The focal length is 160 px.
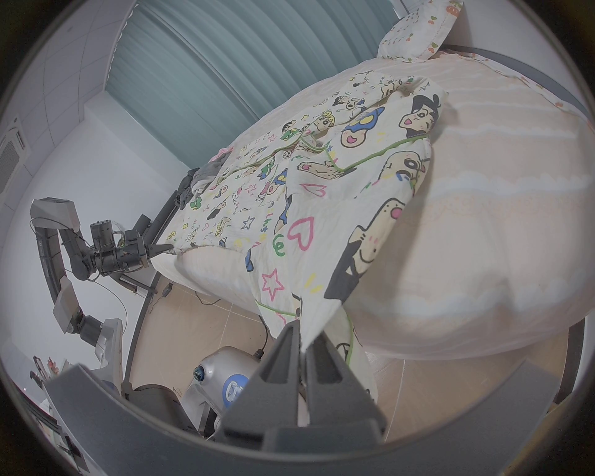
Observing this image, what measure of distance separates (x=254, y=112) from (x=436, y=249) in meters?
2.036

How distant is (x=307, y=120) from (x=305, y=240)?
35.1 centimetres

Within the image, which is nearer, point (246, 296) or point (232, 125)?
point (246, 296)

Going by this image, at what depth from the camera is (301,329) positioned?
0.228 feet

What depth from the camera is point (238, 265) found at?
188 mm

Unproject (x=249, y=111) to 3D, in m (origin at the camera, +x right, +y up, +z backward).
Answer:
(-0.532, 1.402, -1.450)

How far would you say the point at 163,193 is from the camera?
6.700ft

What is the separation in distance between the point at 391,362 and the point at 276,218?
0.457m

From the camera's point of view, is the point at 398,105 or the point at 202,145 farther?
the point at 202,145

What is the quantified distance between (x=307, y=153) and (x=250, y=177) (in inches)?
6.84

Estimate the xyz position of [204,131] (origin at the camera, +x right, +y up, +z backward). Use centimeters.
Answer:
(-122.3, 141.1, -169.9)

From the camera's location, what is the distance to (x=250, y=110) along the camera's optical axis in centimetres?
143.9

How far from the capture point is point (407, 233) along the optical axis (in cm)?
8.6

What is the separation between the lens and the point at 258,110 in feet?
4.697

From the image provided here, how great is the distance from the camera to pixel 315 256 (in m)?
0.092

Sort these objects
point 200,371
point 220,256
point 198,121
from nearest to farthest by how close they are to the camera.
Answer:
point 220,256 → point 200,371 → point 198,121

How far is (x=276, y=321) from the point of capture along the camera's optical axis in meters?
0.138

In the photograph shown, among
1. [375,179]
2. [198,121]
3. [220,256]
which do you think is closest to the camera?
[375,179]

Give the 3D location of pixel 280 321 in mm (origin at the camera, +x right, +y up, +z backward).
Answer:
(-15, -75, -136)

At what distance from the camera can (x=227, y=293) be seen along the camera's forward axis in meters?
0.232

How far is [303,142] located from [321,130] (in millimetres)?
67

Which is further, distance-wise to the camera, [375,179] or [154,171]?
[154,171]

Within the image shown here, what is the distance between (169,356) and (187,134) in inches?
101.78
